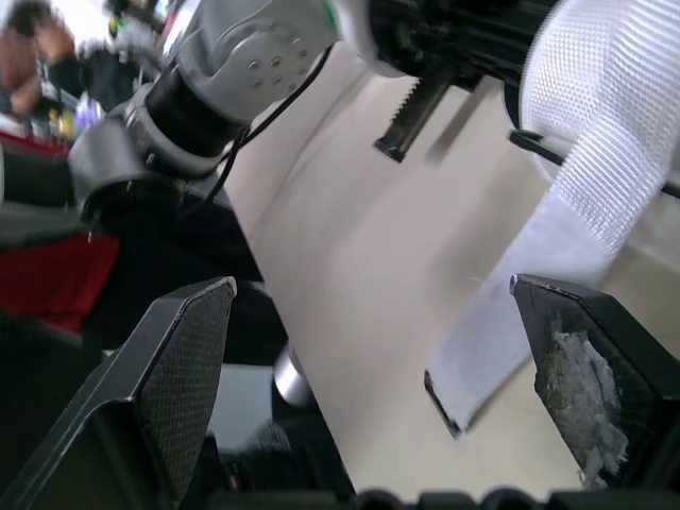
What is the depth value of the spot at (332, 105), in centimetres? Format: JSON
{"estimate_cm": 28.8}
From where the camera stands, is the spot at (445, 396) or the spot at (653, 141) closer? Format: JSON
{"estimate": "spot at (653, 141)"}
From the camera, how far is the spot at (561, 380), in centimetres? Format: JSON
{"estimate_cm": 8.0}
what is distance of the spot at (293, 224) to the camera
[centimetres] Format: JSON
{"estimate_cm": 27.6}
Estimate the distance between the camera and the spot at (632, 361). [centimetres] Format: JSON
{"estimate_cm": 6.3}
